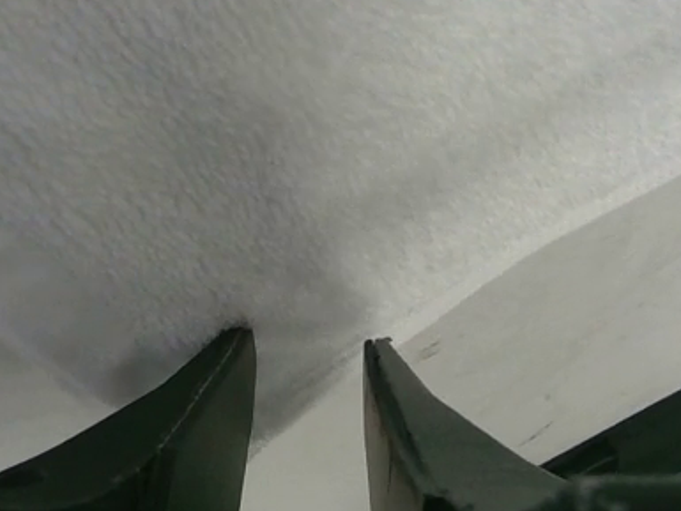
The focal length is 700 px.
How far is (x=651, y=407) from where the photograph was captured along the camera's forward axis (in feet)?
1.017

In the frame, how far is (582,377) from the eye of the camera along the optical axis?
0.830 feet

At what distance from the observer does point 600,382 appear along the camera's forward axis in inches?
10.42

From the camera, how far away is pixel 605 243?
0.193 metres

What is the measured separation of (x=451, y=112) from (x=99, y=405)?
0.311ft

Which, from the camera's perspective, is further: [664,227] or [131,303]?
[664,227]

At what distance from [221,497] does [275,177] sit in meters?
0.055

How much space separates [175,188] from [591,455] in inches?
10.43

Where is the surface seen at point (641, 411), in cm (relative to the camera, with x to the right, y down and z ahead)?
(13.4, 6.9, 30.8)

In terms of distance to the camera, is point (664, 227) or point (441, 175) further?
point (664, 227)

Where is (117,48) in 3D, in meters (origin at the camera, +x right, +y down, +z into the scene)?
(-0.032, -0.030, 0.101)

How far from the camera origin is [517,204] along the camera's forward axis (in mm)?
158

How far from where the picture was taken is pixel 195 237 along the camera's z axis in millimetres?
126

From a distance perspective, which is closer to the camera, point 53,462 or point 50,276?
point 53,462

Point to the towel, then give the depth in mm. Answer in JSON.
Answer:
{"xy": [299, 71], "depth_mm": 115}

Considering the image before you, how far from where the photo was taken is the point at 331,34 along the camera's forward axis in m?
0.114

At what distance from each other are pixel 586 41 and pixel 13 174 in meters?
0.105

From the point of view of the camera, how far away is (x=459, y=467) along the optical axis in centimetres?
7.9
